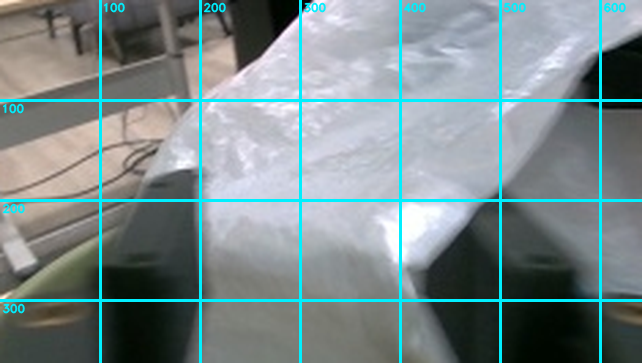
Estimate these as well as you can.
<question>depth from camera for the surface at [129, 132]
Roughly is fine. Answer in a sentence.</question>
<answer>The estimated depth of the surface at [129, 132] from the camera is 249 cm.</answer>
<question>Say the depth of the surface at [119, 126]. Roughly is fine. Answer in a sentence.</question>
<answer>The photo places the surface at [119, 126] at a depth of 255 cm.</answer>
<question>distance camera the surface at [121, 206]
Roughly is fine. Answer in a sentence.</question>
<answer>Judging by eye, the surface at [121, 206] is 196 cm from the camera.</answer>
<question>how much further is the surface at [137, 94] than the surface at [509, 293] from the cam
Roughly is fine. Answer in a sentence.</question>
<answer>Subtracting the depth of the surface at [509, 293] from that of the surface at [137, 94] gives 199 cm.</answer>
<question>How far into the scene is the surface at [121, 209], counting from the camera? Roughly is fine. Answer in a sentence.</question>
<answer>The surface at [121, 209] lies at roughly 195 cm from the camera.</answer>
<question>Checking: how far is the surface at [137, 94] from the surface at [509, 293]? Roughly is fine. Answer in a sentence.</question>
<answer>The distance of the surface at [137, 94] from the surface at [509, 293] is about 212 cm.</answer>
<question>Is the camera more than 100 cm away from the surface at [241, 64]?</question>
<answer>Yep.</answer>
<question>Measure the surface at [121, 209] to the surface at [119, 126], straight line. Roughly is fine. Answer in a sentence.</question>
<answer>The 3D distance between the surface at [121, 209] and the surface at [119, 126] comes to 71 cm.</answer>
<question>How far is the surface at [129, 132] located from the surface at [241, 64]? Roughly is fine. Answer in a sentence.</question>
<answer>The direct distance between the surface at [129, 132] and the surface at [241, 64] works out to 60 cm.</answer>
